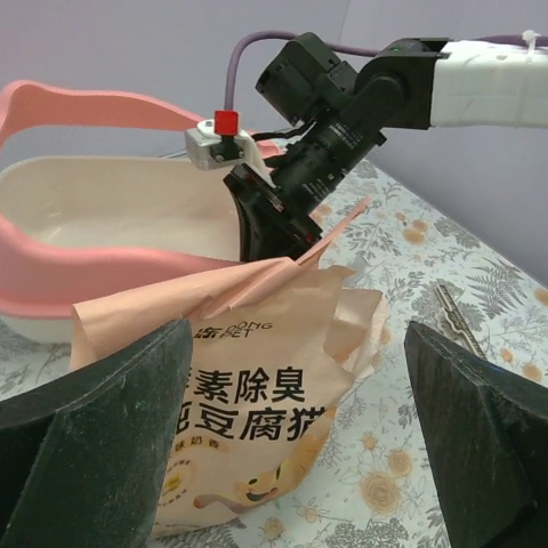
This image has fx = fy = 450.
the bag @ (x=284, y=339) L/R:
left
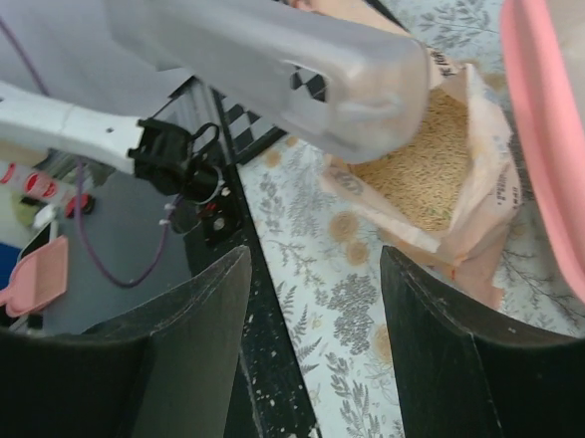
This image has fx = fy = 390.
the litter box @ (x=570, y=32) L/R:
right
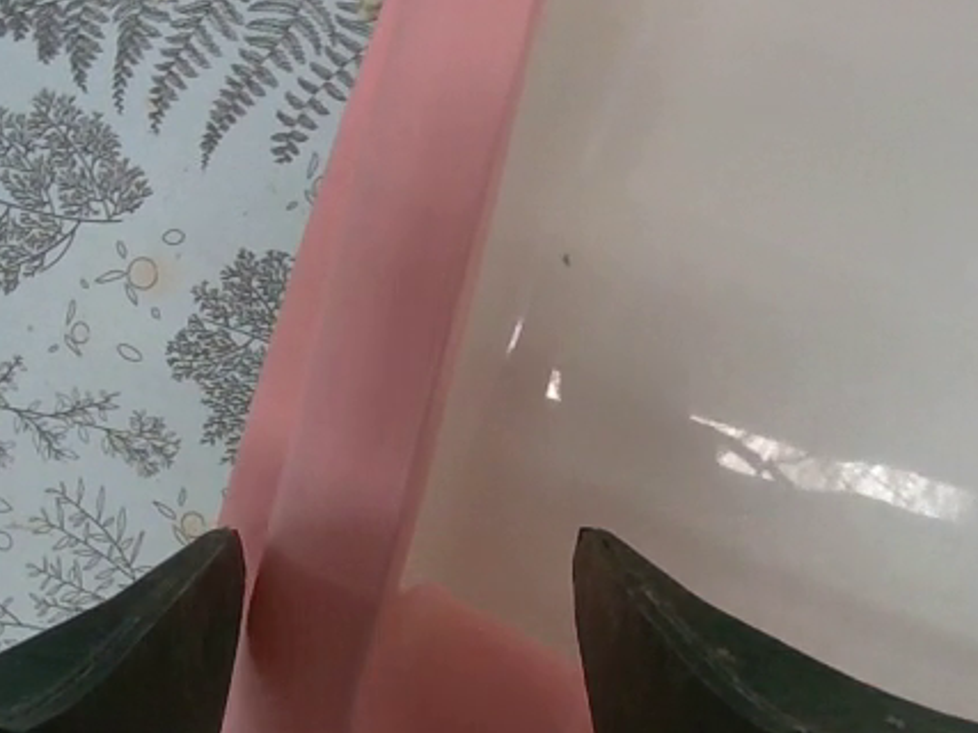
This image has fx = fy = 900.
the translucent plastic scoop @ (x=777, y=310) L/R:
right
